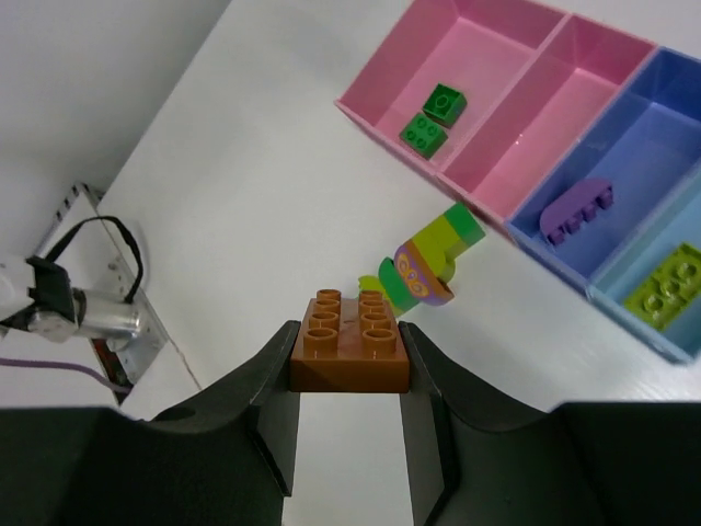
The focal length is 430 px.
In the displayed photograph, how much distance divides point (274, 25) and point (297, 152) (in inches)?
8.93

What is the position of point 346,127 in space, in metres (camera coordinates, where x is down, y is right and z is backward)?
(-0.170, -0.014, -0.519)

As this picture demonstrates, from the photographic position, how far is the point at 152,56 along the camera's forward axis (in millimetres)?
759

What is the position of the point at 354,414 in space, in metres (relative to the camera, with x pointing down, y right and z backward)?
(0.148, -0.004, -0.435)

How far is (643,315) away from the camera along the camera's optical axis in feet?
1.04

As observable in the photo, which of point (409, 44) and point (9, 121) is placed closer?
point (409, 44)

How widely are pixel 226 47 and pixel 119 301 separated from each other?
423 millimetres

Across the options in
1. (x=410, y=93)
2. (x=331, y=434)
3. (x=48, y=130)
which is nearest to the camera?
(x=331, y=434)

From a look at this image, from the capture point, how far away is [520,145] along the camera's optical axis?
1.339ft

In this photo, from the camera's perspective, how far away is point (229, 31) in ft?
2.23

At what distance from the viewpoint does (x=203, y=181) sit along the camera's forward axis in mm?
631

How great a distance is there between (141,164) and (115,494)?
0.79 meters

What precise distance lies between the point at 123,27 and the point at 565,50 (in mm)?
694

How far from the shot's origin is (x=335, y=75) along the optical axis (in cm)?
54.6

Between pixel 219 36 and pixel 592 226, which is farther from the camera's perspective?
pixel 219 36

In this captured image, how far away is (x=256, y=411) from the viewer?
0.07 metres

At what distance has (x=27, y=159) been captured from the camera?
0.74 metres

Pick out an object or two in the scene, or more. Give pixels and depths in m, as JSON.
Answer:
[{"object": "lime brick", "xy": [668, 287], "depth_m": 0.313}, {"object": "orange brick", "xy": [351, 359], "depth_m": 0.112}]
